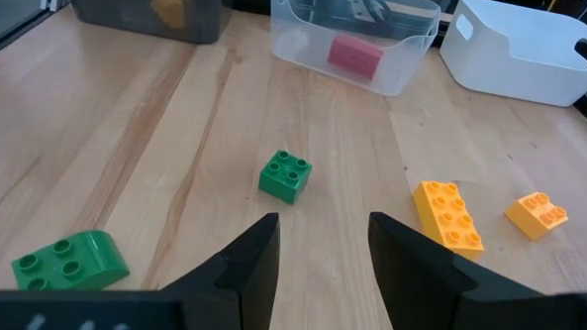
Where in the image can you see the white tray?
(523, 50)

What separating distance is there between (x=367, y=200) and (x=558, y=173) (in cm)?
22.4

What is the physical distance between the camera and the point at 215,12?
0.361m

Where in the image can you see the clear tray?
[355,35]

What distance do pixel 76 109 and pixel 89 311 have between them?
29.0 cm

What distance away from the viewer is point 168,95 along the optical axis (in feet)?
0.994

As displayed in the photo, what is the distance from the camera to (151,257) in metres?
0.192

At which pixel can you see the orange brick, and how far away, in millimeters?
(449, 217), 230 millimeters

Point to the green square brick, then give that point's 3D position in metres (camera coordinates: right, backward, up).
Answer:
(286,175), at (-0.005, -0.230, -0.008)

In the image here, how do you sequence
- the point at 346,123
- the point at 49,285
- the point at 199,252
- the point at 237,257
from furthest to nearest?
the point at 346,123, the point at 199,252, the point at 49,285, the point at 237,257

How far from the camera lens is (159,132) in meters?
0.267

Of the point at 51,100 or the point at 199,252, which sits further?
the point at 51,100

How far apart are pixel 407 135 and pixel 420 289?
0.899ft

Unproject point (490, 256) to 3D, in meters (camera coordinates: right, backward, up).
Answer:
(0.147, -0.237, -0.068)

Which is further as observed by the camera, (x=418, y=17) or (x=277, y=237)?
(x=418, y=17)

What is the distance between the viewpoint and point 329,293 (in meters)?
0.196

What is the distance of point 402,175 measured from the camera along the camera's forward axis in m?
0.282

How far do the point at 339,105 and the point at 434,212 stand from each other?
15.5 centimetres

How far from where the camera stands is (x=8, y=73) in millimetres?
285

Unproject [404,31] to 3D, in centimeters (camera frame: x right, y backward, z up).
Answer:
(16.1, -46.8, 19.4)

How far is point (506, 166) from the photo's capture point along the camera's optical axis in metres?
0.317
